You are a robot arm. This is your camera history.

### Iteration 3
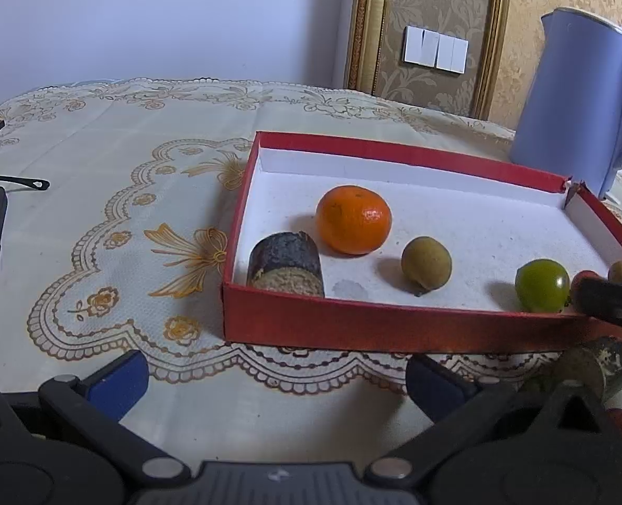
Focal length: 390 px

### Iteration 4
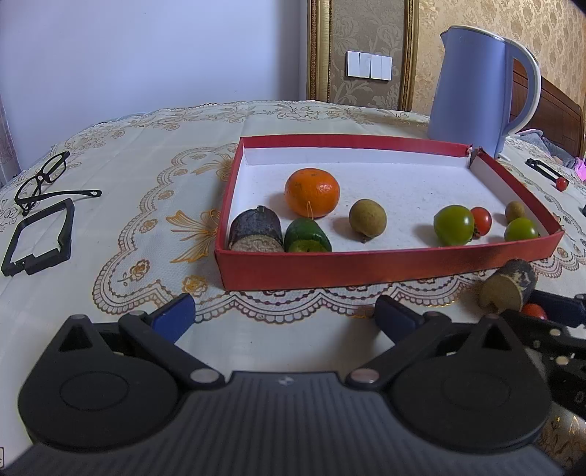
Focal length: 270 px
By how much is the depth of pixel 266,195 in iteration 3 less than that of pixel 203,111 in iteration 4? 10.2 inches
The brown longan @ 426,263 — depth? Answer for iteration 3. 7.8 inches
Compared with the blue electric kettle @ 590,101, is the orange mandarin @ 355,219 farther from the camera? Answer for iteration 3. no
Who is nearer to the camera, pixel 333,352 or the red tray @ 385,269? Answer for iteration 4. pixel 333,352
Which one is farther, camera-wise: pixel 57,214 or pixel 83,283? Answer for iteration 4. pixel 57,214
